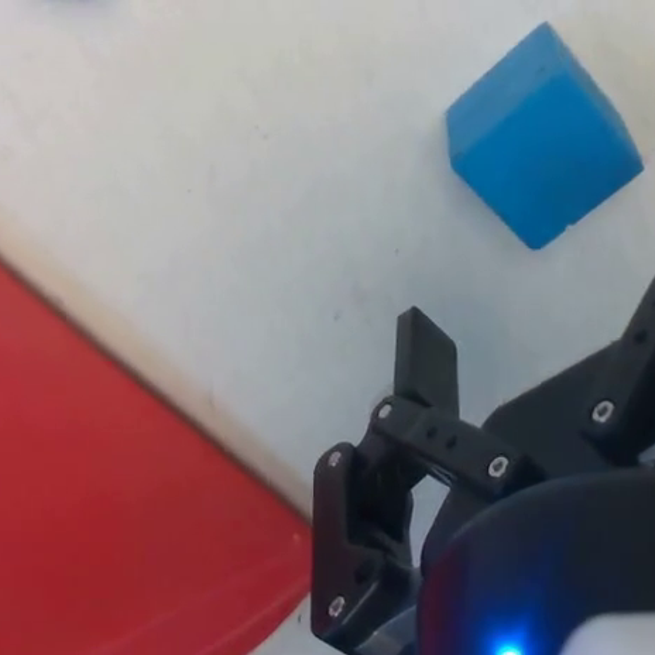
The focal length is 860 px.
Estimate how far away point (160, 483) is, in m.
0.45
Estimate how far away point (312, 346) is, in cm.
40.4
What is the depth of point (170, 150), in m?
0.34
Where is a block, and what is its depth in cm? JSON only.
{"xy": [542, 144], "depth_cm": 29.0}
